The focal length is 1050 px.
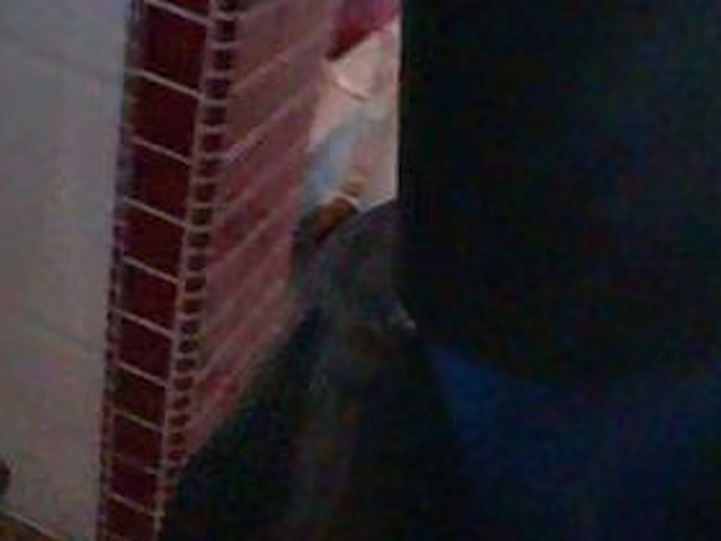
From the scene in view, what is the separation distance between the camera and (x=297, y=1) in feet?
2.217

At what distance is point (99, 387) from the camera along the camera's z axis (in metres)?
0.828

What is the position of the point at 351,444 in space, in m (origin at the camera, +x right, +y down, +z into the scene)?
(0.000, 0.010, 0.061)

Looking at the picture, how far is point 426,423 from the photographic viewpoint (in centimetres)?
6.3

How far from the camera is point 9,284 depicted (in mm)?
812

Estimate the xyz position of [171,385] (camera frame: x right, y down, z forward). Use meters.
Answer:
(-0.135, 0.081, 0.784)

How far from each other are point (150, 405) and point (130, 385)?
0.022m

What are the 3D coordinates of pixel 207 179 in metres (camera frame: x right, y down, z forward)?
(-0.095, -0.058, 0.670)

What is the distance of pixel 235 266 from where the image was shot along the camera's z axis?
2.556ft

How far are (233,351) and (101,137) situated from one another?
235mm

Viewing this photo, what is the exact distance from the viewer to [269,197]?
78.7 centimetres

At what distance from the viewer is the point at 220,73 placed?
624mm

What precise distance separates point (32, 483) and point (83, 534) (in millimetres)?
63

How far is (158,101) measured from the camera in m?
0.651

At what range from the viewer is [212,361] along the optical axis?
32.07 inches

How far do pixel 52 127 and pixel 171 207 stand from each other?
97 millimetres
